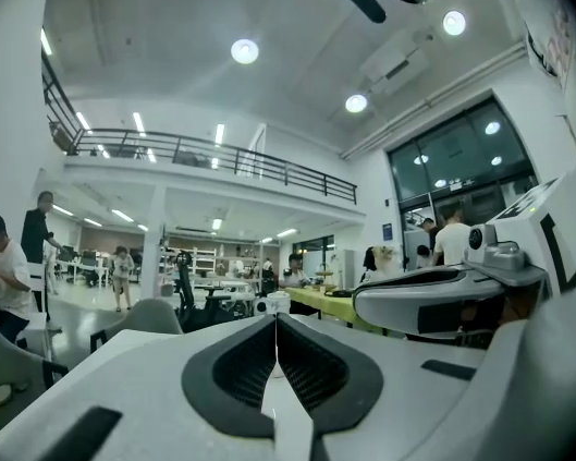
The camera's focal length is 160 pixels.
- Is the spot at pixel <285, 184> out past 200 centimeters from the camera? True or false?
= true
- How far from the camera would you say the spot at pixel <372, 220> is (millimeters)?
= 4863
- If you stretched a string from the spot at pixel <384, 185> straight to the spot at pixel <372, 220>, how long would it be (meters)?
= 1.114
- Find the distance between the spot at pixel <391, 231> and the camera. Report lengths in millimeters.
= 4289
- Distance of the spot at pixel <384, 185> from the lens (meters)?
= 4.595
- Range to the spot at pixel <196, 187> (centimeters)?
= 288.5
